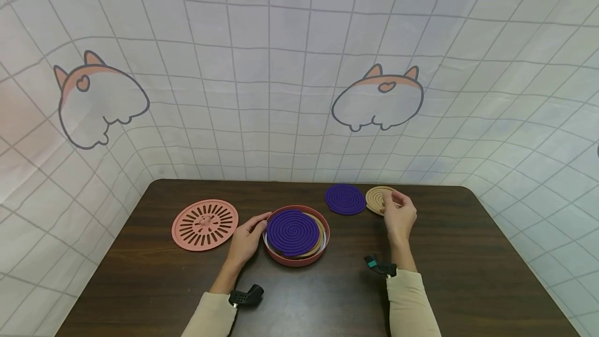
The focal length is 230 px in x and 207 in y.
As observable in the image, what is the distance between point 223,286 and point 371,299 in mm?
309

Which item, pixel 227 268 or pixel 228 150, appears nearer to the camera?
pixel 227 268

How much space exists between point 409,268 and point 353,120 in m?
0.370

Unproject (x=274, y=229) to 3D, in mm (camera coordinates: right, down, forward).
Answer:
(-60, 156, 543)

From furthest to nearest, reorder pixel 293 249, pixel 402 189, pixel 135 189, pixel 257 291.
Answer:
pixel 402 189
pixel 135 189
pixel 293 249
pixel 257 291

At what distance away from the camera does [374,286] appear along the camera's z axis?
1.683 ft

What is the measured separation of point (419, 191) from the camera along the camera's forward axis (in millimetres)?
766

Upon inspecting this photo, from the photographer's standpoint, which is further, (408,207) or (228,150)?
(228,150)

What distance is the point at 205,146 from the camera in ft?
2.043

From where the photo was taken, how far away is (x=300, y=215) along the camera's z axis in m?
0.579

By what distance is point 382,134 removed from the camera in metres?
0.600

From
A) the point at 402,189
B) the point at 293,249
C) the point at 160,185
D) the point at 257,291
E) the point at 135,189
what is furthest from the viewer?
the point at 402,189

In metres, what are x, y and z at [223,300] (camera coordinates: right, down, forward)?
(-0.140, 0.267, 0.426)

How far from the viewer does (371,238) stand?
0.614m

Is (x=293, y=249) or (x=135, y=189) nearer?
(x=293, y=249)

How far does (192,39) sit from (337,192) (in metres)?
0.537

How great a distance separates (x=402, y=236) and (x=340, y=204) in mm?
214

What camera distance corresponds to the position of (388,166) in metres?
0.699

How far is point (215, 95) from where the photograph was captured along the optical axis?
506 mm

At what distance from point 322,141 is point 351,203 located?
22.1 cm

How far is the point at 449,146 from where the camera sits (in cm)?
63.7

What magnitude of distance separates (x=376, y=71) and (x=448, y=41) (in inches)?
5.31

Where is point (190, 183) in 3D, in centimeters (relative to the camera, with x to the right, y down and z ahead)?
(-33.7, 5.0, 71.8)
